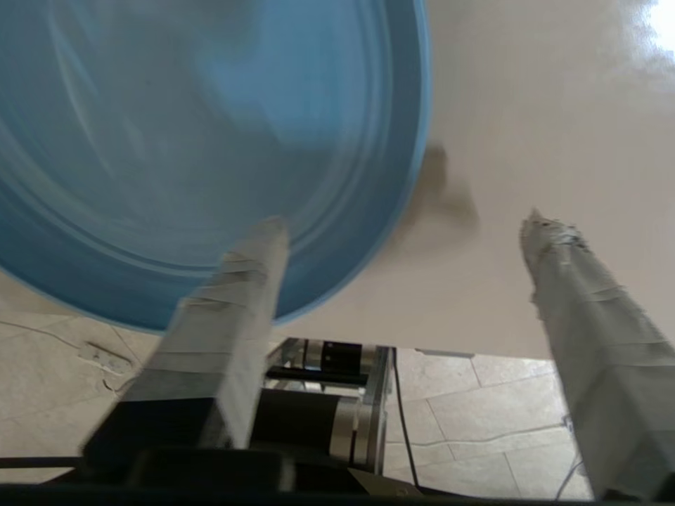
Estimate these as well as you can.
Could you estimate how far the surface at (12, 269) is from the camera? Answer in inches. Answer: around 7.9 in
Could you estimate how far the plate near (131, 140) is from the camera? Answer in inches. Answer: around 8.2 in
Could you estimate how far the surface at (179, 126) is from the camera? Answer in inches. Answer: around 7.9 in
Could you estimate how far the surface at (1, 183) is from the camera? Answer in inches. Answer: around 8.0 in
Could you estimate how far the surface at (3, 428) is from the camera? Answer in inches. Answer: around 72.2 in
Could you estimate how far the surface at (497, 192) is from the camera? Answer in inches. Answer: around 7.5 in
Need depth of the surface at (566, 191) from the camera. Answer in inches. Answer: around 7.3 in
